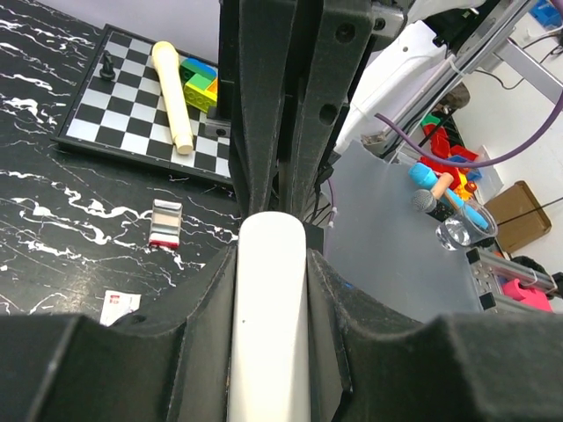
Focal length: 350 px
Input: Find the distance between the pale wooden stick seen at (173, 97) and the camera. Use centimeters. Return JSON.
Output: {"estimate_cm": 56.4}
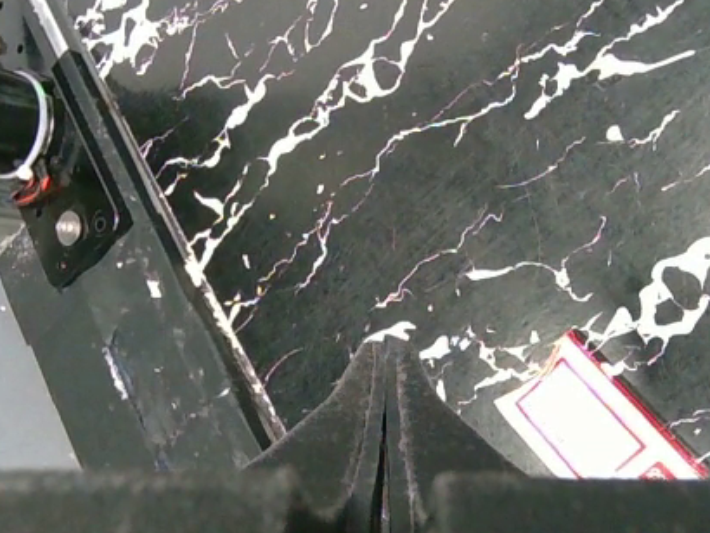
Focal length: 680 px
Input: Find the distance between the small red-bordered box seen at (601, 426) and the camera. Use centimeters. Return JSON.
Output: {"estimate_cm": 23.7}
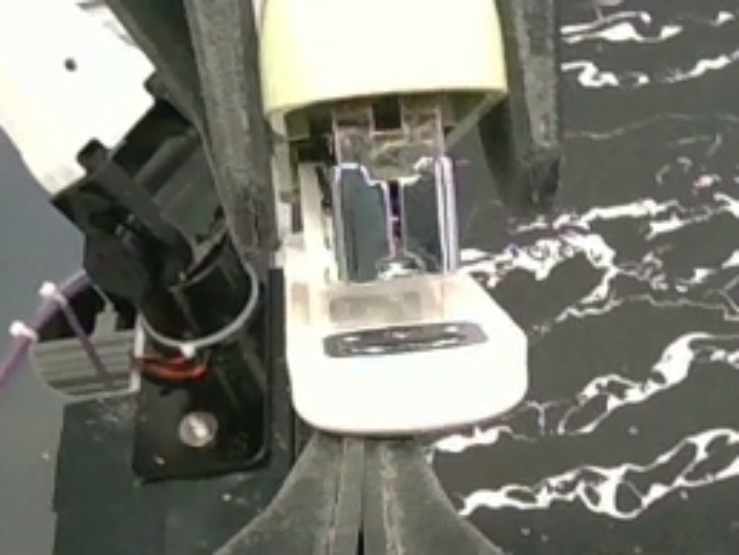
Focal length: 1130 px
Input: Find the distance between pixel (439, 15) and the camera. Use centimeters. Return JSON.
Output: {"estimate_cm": 12.4}
